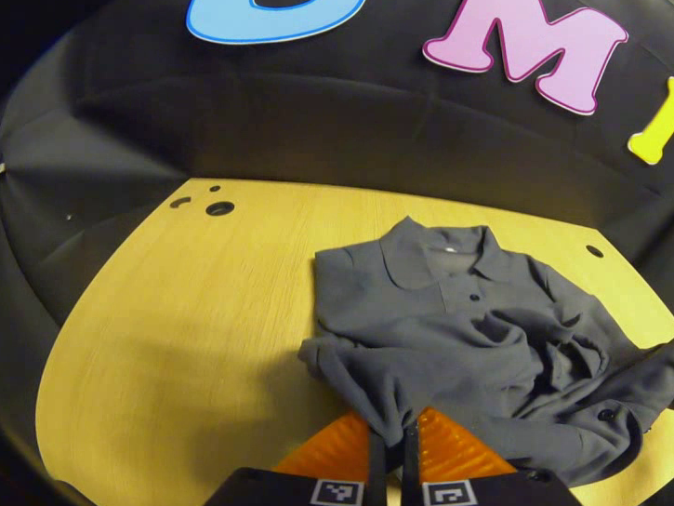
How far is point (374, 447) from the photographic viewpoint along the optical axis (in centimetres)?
8.5

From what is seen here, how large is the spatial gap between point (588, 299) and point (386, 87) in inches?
20.59

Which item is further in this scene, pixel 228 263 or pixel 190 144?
pixel 190 144

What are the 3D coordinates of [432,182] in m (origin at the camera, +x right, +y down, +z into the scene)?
(0.192, -0.168, 0.577)

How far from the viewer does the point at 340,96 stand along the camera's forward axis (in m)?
0.437

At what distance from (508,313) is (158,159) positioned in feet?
2.358

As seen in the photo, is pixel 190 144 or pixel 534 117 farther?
pixel 190 144

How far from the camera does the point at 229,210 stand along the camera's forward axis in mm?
524

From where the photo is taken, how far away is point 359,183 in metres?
0.599

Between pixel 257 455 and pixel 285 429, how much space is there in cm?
4.1

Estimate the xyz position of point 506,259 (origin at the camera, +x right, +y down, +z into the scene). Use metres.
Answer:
(0.293, 0.009, 0.459)

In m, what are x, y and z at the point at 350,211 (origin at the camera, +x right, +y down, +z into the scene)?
(0.022, -0.087, 0.545)

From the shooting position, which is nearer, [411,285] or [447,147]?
[411,285]

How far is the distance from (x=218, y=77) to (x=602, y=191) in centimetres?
87.5

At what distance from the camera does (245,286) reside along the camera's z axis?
1.230ft

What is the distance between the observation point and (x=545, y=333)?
26.3cm

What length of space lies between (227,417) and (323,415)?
0.306 ft

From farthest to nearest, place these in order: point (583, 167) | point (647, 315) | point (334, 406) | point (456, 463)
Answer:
1. point (583, 167)
2. point (647, 315)
3. point (334, 406)
4. point (456, 463)

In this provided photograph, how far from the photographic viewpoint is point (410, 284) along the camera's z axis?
0.395 metres

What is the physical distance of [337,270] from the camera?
0.392 meters

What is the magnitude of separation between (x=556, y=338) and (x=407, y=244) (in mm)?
274

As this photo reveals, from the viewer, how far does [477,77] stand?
374 millimetres

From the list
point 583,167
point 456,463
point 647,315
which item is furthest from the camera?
point 583,167
